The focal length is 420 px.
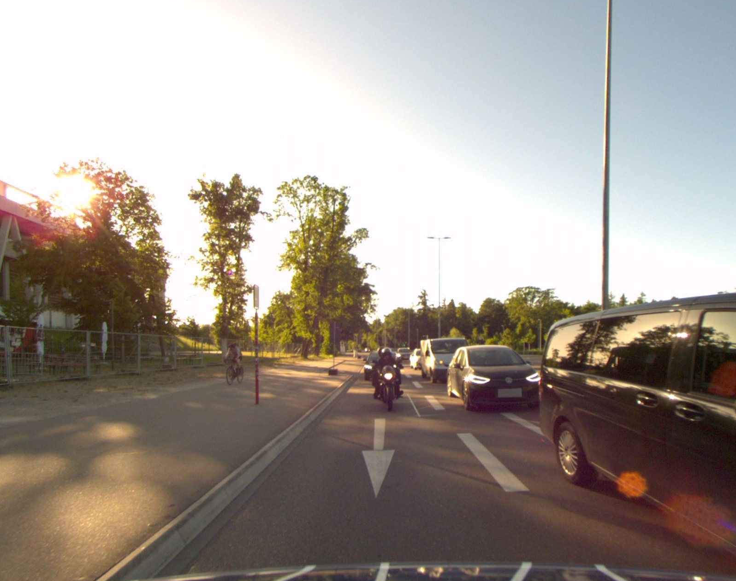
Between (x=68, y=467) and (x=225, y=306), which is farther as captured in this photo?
(x=225, y=306)

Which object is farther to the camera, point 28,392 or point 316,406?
point 28,392

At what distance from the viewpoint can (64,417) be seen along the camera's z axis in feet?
30.1

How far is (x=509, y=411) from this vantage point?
9.70 m

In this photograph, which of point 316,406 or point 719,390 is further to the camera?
point 316,406

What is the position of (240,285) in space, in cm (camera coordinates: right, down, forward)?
(-1245, -30, 4223)

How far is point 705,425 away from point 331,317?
188ft

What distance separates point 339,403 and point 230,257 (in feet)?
129

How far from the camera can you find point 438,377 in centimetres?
1703

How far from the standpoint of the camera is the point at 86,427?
805 centimetres

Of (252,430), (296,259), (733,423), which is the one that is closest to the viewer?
(733,423)

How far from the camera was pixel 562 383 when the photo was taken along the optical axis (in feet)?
14.8

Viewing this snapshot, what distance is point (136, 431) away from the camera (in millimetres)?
7702

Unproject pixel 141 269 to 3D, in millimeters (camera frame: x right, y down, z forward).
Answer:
(-20938, -1701, 40558)

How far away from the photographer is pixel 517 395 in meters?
8.93

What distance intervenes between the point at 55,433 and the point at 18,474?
2.71 m

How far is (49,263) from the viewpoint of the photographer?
3435 centimetres

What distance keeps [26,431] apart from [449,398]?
393 inches

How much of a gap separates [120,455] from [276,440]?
7.48 ft

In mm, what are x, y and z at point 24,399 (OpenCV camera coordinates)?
(-9555, 3077, 11772)

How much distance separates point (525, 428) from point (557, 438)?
3.62 m

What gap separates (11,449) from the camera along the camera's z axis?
20.7 ft

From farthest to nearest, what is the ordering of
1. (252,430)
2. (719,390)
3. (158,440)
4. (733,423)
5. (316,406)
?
(316,406) > (252,430) > (158,440) > (719,390) > (733,423)
